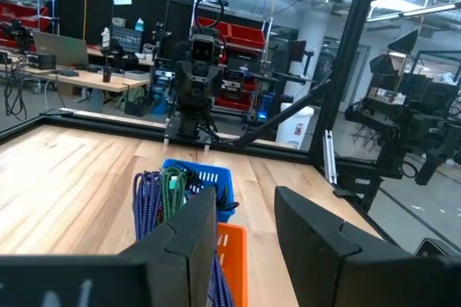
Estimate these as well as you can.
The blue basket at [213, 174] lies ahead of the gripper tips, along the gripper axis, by 36.6 cm.
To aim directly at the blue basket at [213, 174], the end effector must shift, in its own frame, down.
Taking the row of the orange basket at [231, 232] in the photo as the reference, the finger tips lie above it.
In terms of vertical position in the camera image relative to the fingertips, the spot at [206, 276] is further down.
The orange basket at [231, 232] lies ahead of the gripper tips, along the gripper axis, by 19.1 cm.
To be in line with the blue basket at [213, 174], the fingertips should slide 2.4 cm left.
